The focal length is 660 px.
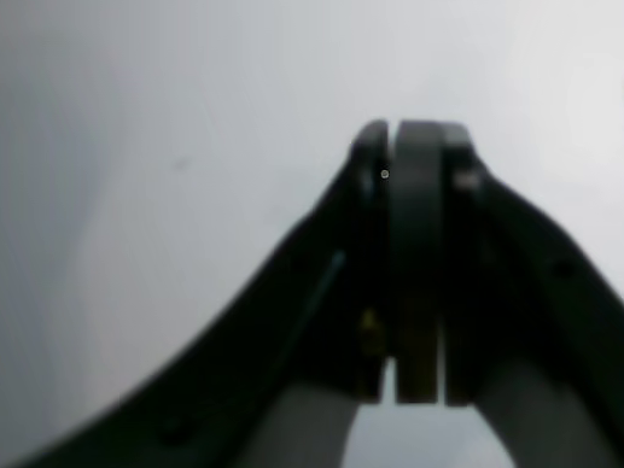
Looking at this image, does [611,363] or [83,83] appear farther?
[83,83]

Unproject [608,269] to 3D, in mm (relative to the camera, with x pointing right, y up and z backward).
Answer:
(141, -17, -297)

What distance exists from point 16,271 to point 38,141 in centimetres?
8.6

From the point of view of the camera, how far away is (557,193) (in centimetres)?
31.9

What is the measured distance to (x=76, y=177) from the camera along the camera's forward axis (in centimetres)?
39.2

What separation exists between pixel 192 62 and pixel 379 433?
243 millimetres

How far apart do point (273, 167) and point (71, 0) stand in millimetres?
200

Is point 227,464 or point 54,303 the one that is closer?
point 227,464

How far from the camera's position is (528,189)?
1.060 ft

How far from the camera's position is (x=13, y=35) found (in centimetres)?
45.6

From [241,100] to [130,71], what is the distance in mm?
78

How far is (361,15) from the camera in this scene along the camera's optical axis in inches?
15.60

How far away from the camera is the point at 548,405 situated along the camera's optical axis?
71 millimetres

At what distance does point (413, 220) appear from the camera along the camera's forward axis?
92mm

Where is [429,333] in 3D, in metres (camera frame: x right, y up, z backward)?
(0.017, -0.014, -0.094)

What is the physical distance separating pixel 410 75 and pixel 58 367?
23.1 centimetres

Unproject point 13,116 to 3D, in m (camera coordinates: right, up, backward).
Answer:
(-0.172, 0.071, -0.425)

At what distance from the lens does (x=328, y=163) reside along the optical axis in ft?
1.172

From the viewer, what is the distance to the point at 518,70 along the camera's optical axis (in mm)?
355

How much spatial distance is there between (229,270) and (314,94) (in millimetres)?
111

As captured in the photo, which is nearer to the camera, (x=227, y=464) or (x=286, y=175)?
(x=227, y=464)
